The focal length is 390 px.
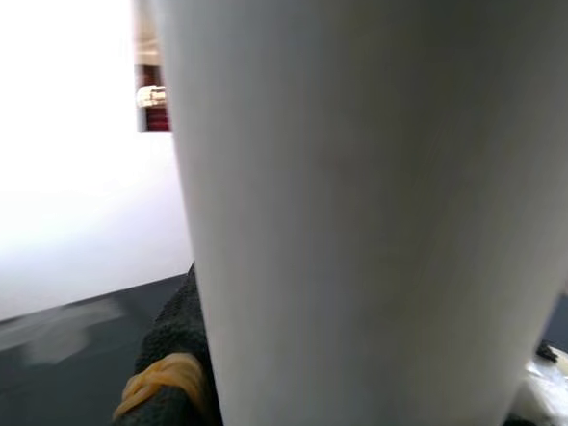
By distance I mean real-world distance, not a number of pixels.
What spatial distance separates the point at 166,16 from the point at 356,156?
28 mm

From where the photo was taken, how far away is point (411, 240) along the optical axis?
0.043m

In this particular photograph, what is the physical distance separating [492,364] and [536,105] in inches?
1.42

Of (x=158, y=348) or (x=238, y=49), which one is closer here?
(x=238, y=49)

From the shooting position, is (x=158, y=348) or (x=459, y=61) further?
(x=158, y=348)

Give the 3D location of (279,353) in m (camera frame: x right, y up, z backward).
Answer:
(0.000, -0.020, -0.054)

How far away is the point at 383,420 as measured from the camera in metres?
0.056

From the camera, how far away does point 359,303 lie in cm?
4.7

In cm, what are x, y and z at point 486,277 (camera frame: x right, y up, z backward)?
(2.4, -0.8, -4.6)

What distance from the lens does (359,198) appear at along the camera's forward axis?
1.66 inches

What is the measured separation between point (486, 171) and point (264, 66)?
0.085ft

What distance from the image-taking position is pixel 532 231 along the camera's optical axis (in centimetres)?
4.4

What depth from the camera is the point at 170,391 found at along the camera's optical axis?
6.3 cm

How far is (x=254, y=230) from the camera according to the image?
48 millimetres

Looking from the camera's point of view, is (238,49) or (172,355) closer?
(238,49)

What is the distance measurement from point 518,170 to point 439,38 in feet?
0.054

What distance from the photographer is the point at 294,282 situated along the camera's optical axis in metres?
0.048

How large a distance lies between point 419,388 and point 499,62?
4.2 cm

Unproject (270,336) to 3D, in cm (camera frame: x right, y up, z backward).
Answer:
(-0.2, -1.7, -5.3)

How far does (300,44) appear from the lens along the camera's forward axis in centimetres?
3.8
